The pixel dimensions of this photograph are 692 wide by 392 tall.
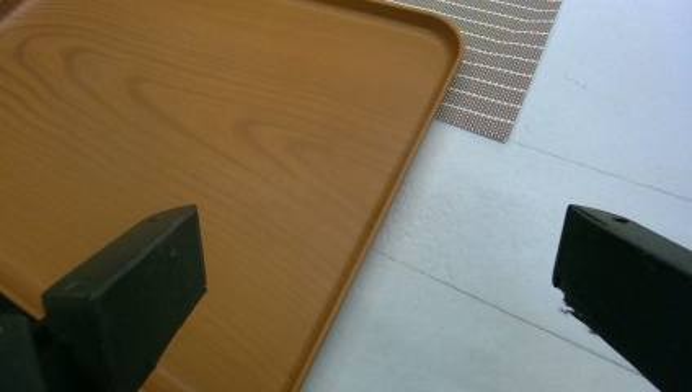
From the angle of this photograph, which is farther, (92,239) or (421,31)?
(421,31)

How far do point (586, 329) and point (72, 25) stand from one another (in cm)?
41.1

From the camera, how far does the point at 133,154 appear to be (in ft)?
0.74

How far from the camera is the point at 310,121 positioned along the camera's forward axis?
0.22 metres

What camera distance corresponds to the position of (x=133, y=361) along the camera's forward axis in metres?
0.06

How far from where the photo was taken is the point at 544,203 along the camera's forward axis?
18.6cm

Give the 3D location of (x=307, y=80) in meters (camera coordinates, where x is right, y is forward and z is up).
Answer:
(-0.025, 0.234, 0.076)

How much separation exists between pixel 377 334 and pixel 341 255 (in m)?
0.04

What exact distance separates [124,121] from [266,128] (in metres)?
0.10

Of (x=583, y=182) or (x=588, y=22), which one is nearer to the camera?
(x=583, y=182)

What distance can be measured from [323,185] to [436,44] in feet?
0.41

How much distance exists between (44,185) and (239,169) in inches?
5.04

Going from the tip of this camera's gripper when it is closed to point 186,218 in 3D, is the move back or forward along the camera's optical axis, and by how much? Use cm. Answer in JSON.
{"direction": "back", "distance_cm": 3.2}

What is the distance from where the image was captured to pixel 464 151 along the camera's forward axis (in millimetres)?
203

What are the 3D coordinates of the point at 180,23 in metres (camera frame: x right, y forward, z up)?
(-0.129, 0.275, 0.134)

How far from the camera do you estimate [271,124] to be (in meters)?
0.22

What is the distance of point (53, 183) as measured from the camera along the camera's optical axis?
0.730 feet

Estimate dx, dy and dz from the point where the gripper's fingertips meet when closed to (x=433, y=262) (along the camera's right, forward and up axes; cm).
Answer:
(3.5, 6.6, -2.7)

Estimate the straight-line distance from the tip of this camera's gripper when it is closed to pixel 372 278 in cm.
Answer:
7.5

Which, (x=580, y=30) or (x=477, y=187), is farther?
(x=580, y=30)

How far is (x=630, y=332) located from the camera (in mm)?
71

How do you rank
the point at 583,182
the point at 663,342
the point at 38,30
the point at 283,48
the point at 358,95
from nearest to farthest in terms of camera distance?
the point at 663,342, the point at 583,182, the point at 358,95, the point at 283,48, the point at 38,30

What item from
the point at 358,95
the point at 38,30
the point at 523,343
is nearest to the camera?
the point at 523,343

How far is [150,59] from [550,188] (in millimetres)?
281

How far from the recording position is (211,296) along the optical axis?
0.18 meters

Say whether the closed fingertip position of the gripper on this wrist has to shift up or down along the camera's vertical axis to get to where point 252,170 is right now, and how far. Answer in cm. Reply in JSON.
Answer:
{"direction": "up", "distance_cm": 2.1}

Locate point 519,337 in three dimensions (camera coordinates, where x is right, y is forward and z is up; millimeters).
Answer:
(79, 159, -64)
